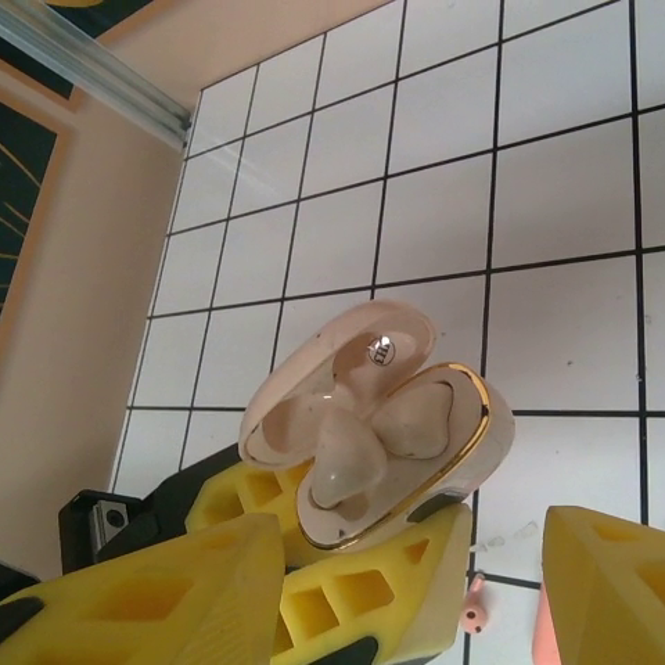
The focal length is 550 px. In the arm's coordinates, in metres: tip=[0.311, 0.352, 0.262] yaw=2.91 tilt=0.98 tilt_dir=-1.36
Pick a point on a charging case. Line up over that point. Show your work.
Charging case: pixel (341, 374)
Spot straight below the gripper: (662, 550)
Gap right in the picture ~ -0.017 m
Gap up in the picture ~ 0.033 m
Picture right, in the arm's axes = (cos(yaw), sin(yaw)) = (cos(2.91), sin(2.91)) = (-0.973, 0.230)
Picture up, in the arm's axes = (-sin(yaw), cos(yaw)) = (-0.230, -0.973)
Move = gap right * picture right + gap up * picture up = -0.017 * (-0.973, 0.230) + 0.033 * (-0.230, -0.973) = (0.009, -0.036) m
Goal = tip + move = (0.311, 0.352) + (0.009, -0.036) = (0.320, 0.316) m
Distance to move = sqrt(0.009**2 + (-0.036)**2) = 0.037 m
Already lined up (within 0.02 m)? 0.037 >= 0.02, so no
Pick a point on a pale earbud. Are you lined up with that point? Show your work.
Pale earbud: pixel (409, 423)
Spot straight below the gripper: (662, 550)
Gap right in the picture ~ -0.006 m
Gap up in the picture ~ 0.023 m
Picture right, in the arm's axes = (cos(yaw), sin(yaw)) = (cos(2.91), sin(2.91)) = (-0.973, 0.230)
Picture up, in the arm's axes = (-sin(yaw), cos(yaw)) = (-0.230, -0.973)
Move = gap right * picture right + gap up * picture up = -0.006 * (-0.973, 0.230) + 0.023 * (-0.230, -0.973) = (0.001, -0.024) m
Goal = tip + move = (0.311, 0.352) + (0.001, -0.024) = (0.312, 0.328) m
Distance to move = sqrt(0.001**2 + (-0.024)**2) = 0.024 m
Lined up (within 0.02 m)? 0.024 >= 0.02, so no
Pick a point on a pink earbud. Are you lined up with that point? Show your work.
Pink earbud: pixel (474, 617)
Spot straight below the gripper: (662, 550)
Gap right in the picture ~ -0.109 m
Gap up in the picture ~ -0.035 m
Picture right, in the arm's axes = (cos(yaw), sin(yaw)) = (cos(2.91), sin(2.91)) = (-0.973, 0.230)
Picture up, in the arm's axes = (-sin(yaw), cos(yaw)) = (-0.230, -0.973)
Move = gap right * picture right + gap up * picture up = -0.109 * (-0.973, 0.230) + (-0.035) * (-0.230, -0.973) = (0.114, 0.009) m
Goal = tip + move = (0.311, 0.352) + (0.114, 0.009) = (0.425, 0.361) m
Distance to move = sqrt(0.114**2 + 0.009**2) = 0.114 m
Lined up (within 0.02 m)? 0.114 >= 0.02, so no
